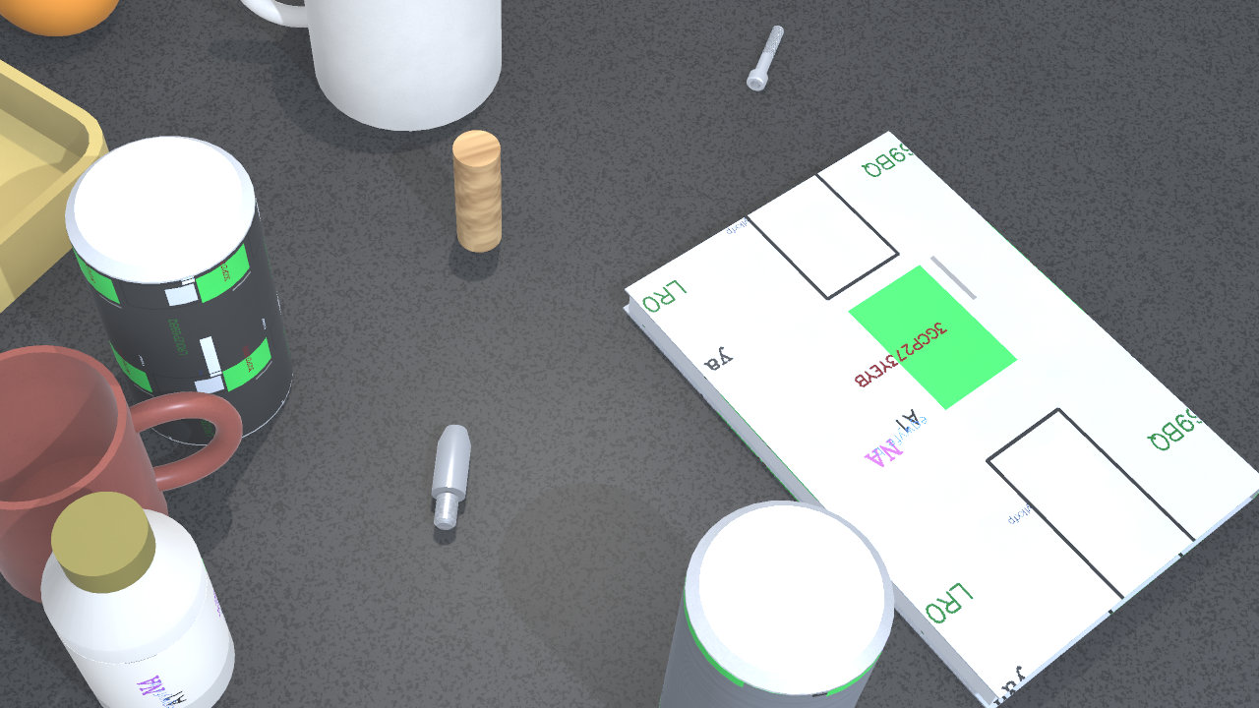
does the cylinder located at 477,190 exceed 200 centimetres in distance from the camera
=> No
Camera-to-spot at pixel 885,518 range in cm? No need to be exact. Leave out the unit.
=> 63
How much farther into the scene does the mug located at 73,437 lie than the can located at 779,613 in cm? No need to be exact. Leave out the unit.
=> 13
